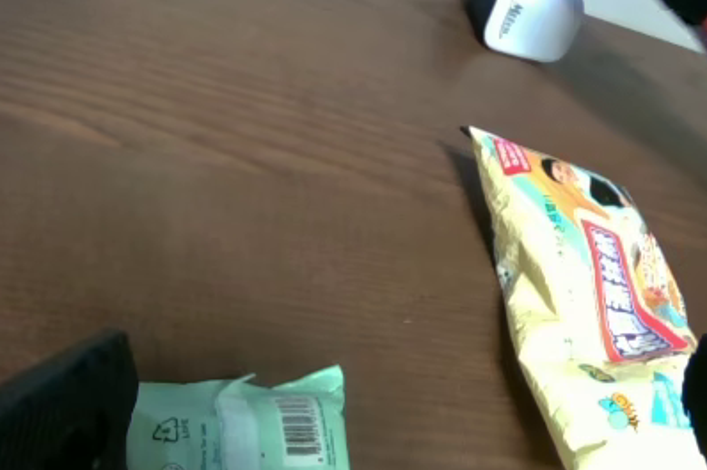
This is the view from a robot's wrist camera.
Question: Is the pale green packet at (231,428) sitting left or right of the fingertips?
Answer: left

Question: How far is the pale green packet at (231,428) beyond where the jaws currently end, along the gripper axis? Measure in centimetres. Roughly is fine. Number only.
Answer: 6

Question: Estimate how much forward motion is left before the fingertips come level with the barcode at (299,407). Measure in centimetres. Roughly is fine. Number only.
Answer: 8

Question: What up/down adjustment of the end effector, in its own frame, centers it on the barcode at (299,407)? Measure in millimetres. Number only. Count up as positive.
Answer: -100

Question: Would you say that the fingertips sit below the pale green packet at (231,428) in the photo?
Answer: no

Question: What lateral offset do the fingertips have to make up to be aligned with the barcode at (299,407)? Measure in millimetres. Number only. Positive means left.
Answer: +38

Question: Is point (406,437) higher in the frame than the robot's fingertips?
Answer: no

